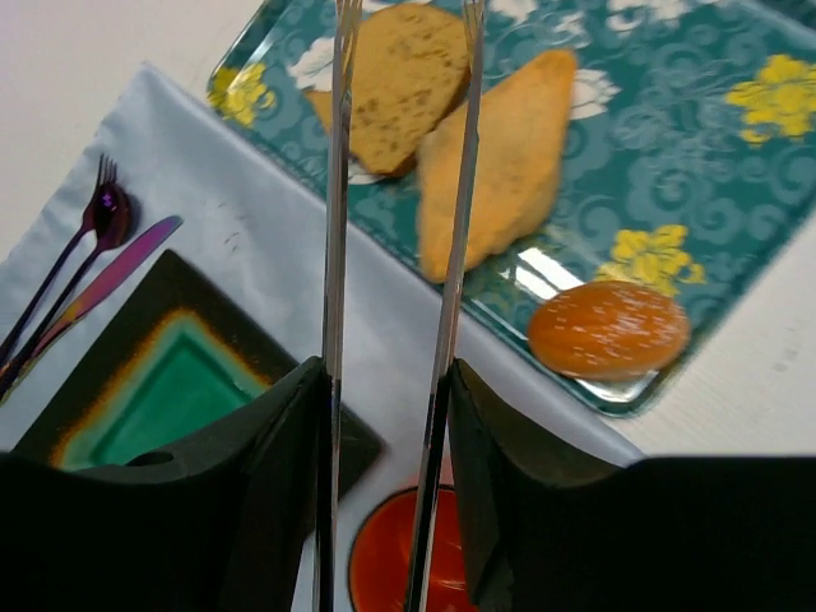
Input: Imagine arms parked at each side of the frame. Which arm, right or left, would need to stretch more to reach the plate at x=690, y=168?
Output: left
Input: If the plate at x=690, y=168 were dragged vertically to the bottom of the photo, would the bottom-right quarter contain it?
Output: yes
